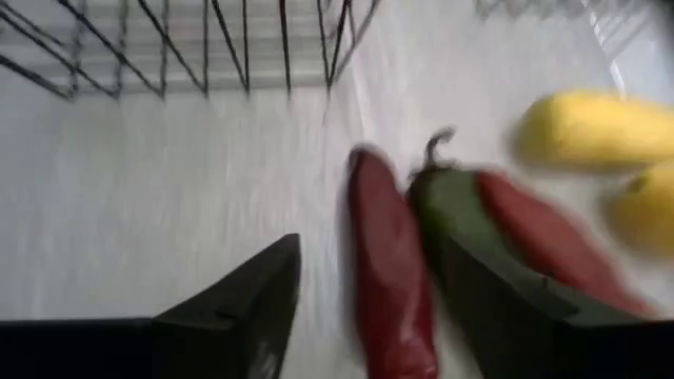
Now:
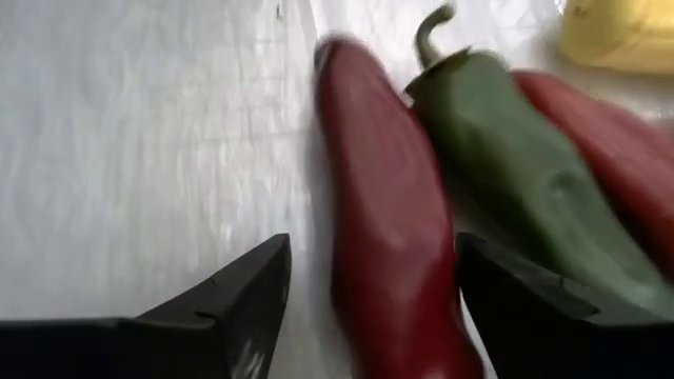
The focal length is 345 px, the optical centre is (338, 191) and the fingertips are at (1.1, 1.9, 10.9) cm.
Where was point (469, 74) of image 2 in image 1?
[446, 180]
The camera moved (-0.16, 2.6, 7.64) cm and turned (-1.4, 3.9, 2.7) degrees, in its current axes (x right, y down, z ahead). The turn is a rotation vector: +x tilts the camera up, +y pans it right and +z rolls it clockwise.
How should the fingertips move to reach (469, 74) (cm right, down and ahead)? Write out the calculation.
In image 1: (446, 180)
Lens distortion: small
Without the rotation = (446, 180) rotated by (1.4, -3.9, -2.7) degrees = (420, 167)
Parallax in y = 167 − 74 = 93 px
Pixels from centre = 167 − 191 = -24 px
Depth = (focal length × move down − pixels from centre × move ahead) / parallax = (345 × 2.6 − (-24) × 7.64) / 93 = (897 − (-183.36)) / 93 = 1080.36 / 93 = 11.6 cm
Right of the camera = (x − centre x) × depth / focal length = (469 − 338) × 11.6 / 345 = 4.4 cm
Down from the camera = (y − centre y) × depth / focal length = (74 − 191) × 11.6 / 345 = -3.9 cm
Offset = (right, down, depth) − fingertips = (4.4, -3.9, 11.6) − (1.1, 1.9, 10.9) = (3.3, -5.8, 0.7) cm
Would the fingertips close on that exact spot? no
